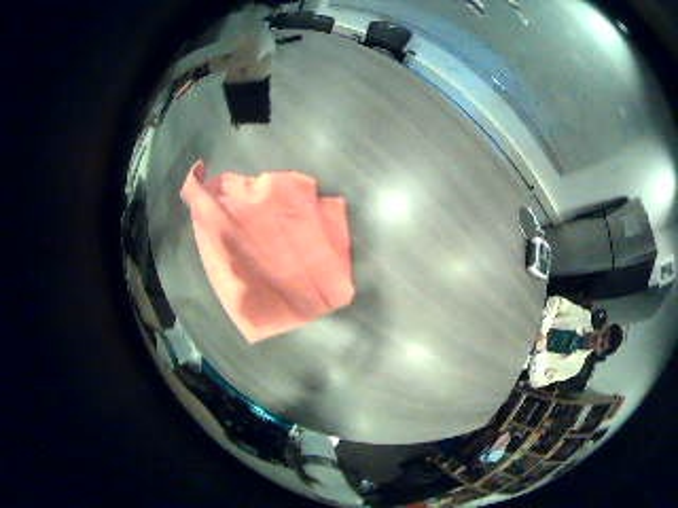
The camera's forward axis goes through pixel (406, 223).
the surface at (458,312) camera distance: 352 mm
the surface at (450,284) camera distance: 364 mm
the surface at (376,185) camera distance: 354 mm
the surface at (346,204) camera distance: 314 mm
the surface at (270,250) camera distance: 162 mm
the surface at (433,352) camera distance: 298 mm
measured depth of the surface at (363,238): 310 mm
d(the surface at (363,238), the surface at (376,185)): 126 mm
